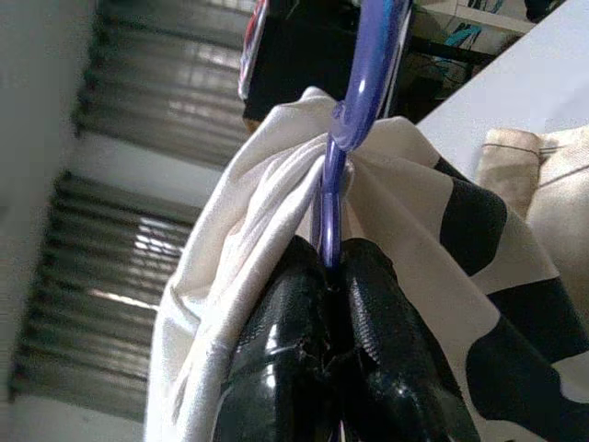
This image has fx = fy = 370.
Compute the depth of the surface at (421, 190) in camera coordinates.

12.7 centimetres

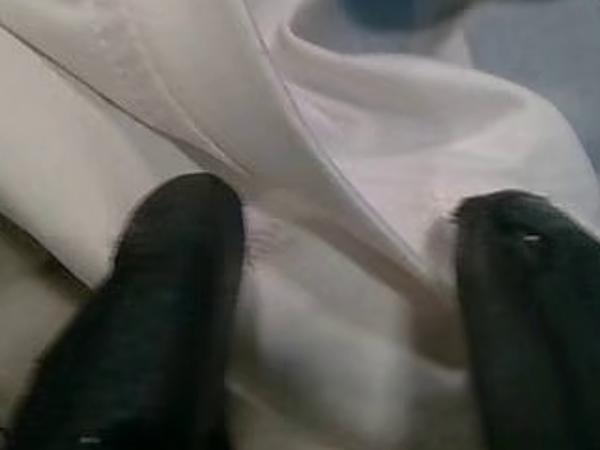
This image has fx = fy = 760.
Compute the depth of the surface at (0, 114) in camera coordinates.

11.2 centimetres

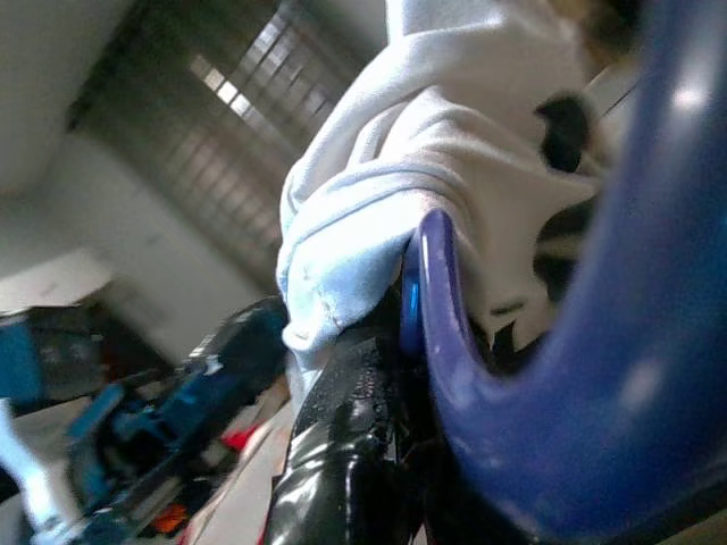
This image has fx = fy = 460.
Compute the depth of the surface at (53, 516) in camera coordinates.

15.7 centimetres

